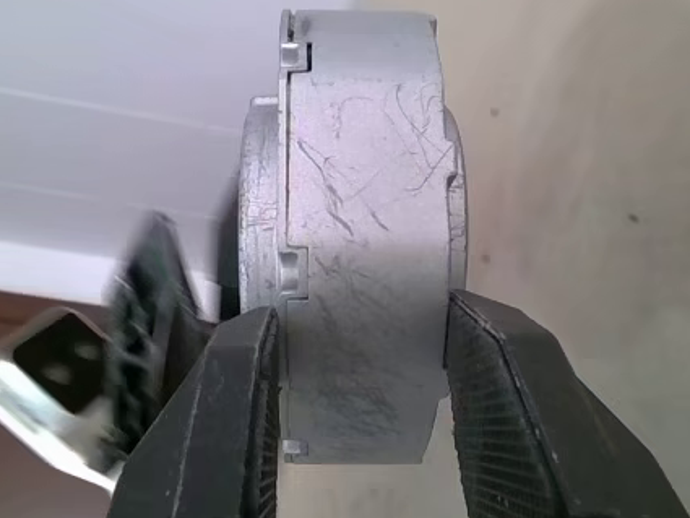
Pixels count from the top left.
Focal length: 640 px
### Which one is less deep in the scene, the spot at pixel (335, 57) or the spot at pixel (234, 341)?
spot at pixel (234, 341)

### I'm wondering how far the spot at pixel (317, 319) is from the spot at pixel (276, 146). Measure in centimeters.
2.9

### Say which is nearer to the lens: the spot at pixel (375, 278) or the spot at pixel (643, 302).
spot at pixel (375, 278)

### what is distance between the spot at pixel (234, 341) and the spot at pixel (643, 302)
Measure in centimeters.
12.3

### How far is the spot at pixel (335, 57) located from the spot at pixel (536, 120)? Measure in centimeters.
15.0

